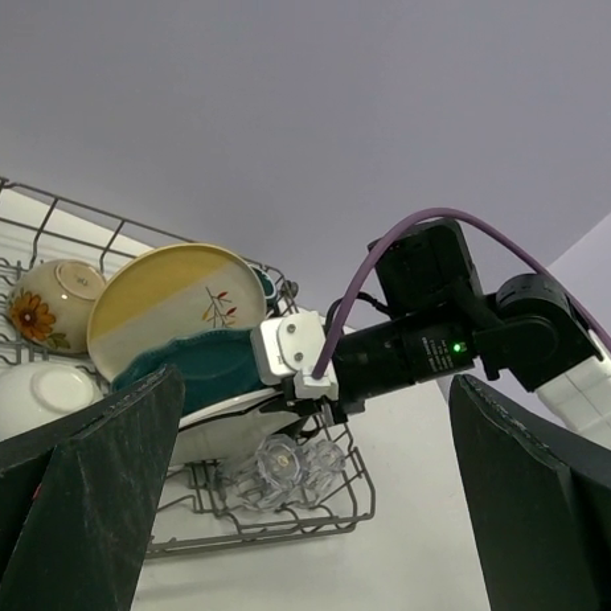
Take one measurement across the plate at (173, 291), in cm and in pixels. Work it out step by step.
Actual span ≈ 19.2 cm
Edge pixels: (88, 332), (251, 270)
Span in pixels = √((251 − 88)² + (332 − 270)²) = 174 px
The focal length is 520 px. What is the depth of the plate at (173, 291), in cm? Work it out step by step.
Distance from the camera = focal length × actual span / span in pixels = 520 × 19.2 / 174 = 57.4 cm
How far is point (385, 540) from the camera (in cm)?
73.4
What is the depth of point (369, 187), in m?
0.848
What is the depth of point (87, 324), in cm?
54.4
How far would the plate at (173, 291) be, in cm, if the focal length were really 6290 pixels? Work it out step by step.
Distance from the camera = focal length × actual span / span in pixels = 6290 × 19.2 / 174 = 694.1 cm
